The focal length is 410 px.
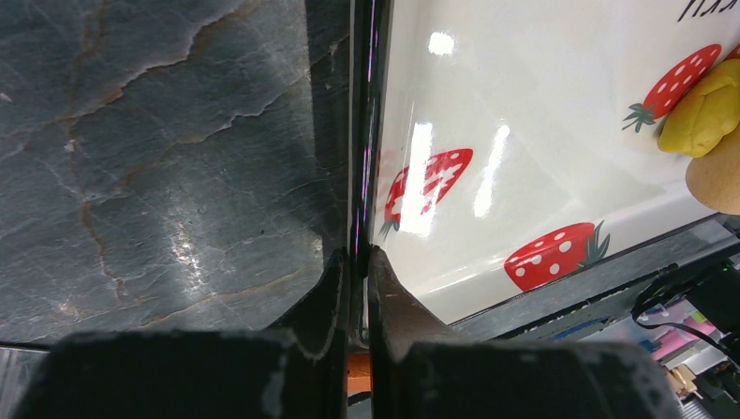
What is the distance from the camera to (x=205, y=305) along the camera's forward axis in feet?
0.495

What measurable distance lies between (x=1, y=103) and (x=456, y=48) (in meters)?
0.104

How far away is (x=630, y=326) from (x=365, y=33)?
66.7cm

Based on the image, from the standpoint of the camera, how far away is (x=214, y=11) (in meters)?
0.081

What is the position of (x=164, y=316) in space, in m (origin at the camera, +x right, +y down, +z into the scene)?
(-0.075, 0.039, 0.146)

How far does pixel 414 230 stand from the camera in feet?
0.552

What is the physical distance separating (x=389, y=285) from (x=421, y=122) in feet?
0.170

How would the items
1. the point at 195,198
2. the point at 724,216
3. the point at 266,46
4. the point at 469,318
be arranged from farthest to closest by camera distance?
the point at 724,216 > the point at 469,318 > the point at 195,198 > the point at 266,46

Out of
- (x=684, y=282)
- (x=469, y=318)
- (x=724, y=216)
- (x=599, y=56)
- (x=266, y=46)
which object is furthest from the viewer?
(x=684, y=282)

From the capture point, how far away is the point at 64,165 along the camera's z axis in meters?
0.091

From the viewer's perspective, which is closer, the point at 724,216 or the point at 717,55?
the point at 717,55

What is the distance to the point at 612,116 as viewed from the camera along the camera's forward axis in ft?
0.545

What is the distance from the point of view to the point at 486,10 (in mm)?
106

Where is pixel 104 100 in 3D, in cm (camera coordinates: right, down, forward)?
(-5.6, -2.3, 8.5)

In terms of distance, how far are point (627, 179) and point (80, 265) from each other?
0.245 metres

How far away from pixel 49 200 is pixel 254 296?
80 mm

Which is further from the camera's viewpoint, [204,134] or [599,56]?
[599,56]

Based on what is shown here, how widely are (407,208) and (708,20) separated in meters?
0.128

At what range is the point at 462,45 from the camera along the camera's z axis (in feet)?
0.363

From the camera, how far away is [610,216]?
0.795 ft

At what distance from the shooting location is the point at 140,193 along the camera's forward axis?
0.344 feet

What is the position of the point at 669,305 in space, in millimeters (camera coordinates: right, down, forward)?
(378, 121, 512)
